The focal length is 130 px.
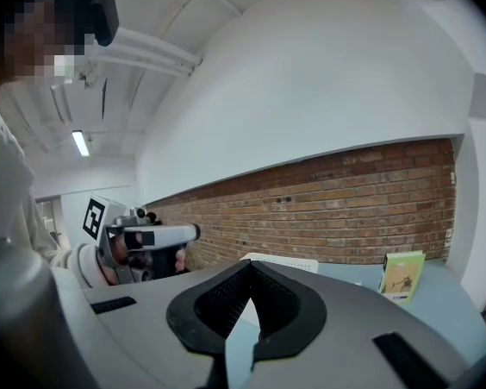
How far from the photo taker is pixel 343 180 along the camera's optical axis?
23.65 inches

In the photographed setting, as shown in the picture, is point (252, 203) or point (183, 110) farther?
point (183, 110)

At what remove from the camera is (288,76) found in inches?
22.70

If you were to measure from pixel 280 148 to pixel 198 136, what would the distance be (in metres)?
0.81

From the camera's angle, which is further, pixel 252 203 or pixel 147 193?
pixel 147 193

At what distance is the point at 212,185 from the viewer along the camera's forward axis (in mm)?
1298

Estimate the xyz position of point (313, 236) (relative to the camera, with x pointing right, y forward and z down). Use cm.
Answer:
(44.5, 74.0, 26.9)

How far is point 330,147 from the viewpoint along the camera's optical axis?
1.704 feet

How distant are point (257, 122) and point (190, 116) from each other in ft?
2.83

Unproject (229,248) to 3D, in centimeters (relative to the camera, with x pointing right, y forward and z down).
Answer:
(-13.7, 125.1, 53.6)

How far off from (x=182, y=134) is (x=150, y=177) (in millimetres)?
1562

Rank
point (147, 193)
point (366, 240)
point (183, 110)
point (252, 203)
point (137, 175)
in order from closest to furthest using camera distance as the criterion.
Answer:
point (366, 240) → point (252, 203) → point (183, 110) → point (147, 193) → point (137, 175)

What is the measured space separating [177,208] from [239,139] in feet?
5.12

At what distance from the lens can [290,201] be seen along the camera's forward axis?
0.82m

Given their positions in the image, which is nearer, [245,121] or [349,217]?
[349,217]

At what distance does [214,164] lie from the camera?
40.14 inches

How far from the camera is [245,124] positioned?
797mm

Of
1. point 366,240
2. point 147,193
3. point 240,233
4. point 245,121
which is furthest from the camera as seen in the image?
point 147,193

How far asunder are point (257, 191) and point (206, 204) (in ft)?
2.27

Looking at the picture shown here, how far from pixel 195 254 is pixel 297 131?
192.9cm

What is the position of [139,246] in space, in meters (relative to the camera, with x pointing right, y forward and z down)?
(-0.143, 0.146, 0.071)

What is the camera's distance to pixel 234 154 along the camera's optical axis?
88.2cm

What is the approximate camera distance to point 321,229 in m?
0.70
